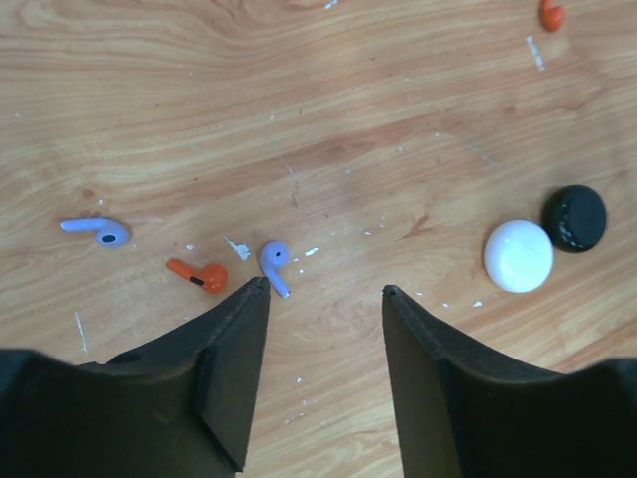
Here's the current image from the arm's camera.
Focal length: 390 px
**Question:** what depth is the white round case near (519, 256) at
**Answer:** It's roughly 10.1 in from the lens.

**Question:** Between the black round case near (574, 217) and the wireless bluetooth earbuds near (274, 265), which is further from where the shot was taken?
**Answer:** I think the black round case.

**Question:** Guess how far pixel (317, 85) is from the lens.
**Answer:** Roughly 9.3 in from the viewpoint.

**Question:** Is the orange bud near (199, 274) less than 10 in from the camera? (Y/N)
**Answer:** Y.

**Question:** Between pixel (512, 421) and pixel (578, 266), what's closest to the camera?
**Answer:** Pixel (512, 421) is closer.

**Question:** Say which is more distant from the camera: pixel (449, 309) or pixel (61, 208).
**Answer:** That's pixel (449, 309).

